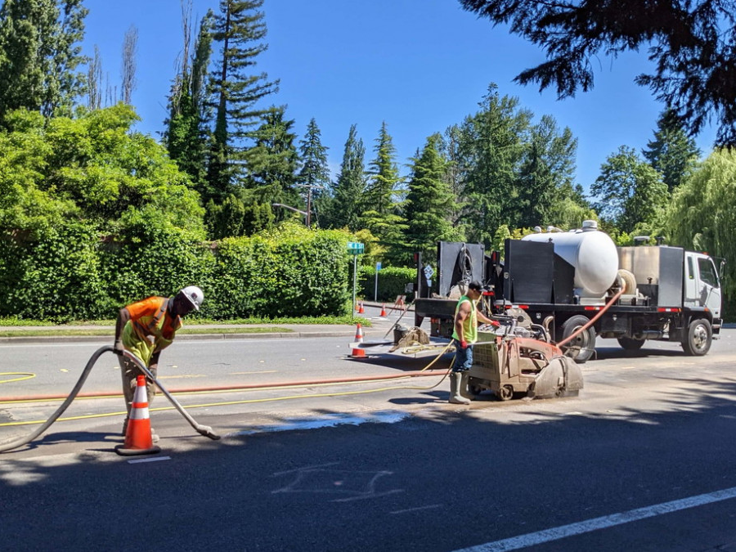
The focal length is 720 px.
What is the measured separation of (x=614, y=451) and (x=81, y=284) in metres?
18.5

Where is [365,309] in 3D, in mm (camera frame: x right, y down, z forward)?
(-135, 1865, 40164)

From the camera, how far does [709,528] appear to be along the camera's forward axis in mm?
5092

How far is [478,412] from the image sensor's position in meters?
9.43

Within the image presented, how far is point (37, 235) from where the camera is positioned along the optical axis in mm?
21235

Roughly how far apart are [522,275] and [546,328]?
126cm

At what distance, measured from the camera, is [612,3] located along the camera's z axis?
5726 mm

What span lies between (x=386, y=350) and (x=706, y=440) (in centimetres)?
925

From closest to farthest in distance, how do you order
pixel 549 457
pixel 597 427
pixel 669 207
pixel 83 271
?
pixel 549 457 → pixel 597 427 → pixel 83 271 → pixel 669 207

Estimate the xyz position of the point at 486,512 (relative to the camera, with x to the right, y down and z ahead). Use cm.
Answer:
(89, 177, 536)

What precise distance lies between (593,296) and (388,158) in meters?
52.4

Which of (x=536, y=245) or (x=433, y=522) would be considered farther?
(x=536, y=245)

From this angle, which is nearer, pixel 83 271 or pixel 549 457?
pixel 549 457

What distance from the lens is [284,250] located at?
83.5 ft

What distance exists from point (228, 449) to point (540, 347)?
17.9 feet

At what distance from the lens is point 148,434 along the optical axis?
22.6 ft

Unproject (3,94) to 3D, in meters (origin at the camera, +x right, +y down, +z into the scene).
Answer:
(-17.33, -8.66, 35.43)

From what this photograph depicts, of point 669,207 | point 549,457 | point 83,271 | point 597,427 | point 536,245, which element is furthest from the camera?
point 669,207

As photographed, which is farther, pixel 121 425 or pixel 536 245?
pixel 536 245

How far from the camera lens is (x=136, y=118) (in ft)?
89.5

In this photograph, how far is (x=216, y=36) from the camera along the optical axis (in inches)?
2086

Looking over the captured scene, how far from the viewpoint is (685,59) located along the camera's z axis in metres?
6.31

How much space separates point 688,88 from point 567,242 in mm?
10122
